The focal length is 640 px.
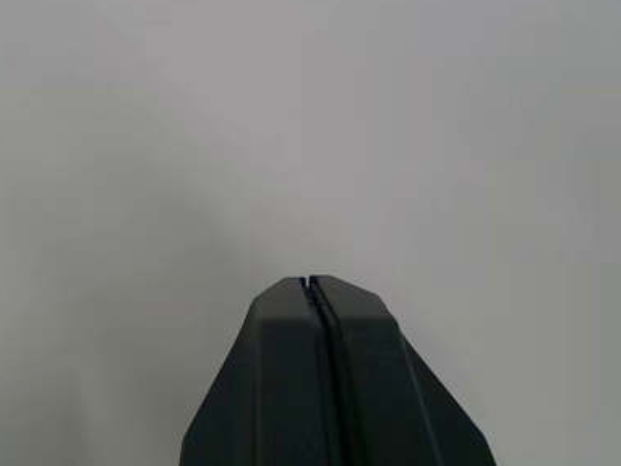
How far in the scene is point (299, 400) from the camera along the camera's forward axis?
6.4 cm

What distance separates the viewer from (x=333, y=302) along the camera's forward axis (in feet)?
0.258

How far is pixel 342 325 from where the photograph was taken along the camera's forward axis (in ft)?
0.238

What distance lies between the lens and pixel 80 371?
130 mm
